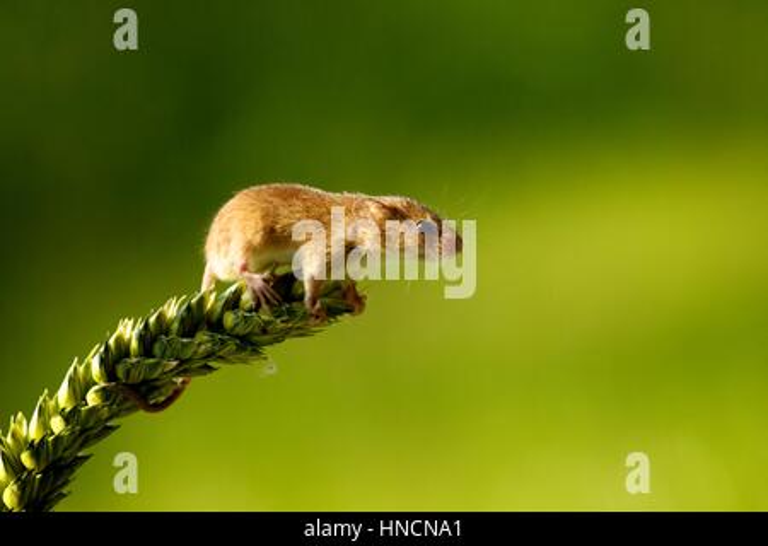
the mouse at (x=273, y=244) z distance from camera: 40.5 centimetres
